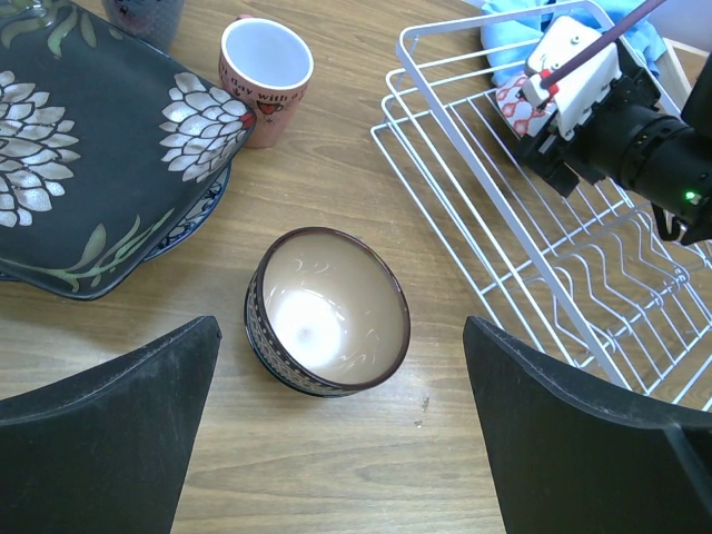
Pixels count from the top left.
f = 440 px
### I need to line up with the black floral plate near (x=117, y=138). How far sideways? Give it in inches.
6.3 inches left.

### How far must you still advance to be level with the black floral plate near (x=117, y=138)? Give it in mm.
179 millimeters.

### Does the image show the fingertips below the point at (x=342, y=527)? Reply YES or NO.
NO.

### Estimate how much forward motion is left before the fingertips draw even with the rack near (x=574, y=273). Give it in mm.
225 millimeters.

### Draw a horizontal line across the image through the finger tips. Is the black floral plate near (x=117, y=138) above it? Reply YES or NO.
YES.

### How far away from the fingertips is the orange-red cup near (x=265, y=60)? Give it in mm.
275 millimeters.

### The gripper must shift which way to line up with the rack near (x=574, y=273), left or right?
Right.

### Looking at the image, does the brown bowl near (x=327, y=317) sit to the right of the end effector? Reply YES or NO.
NO.

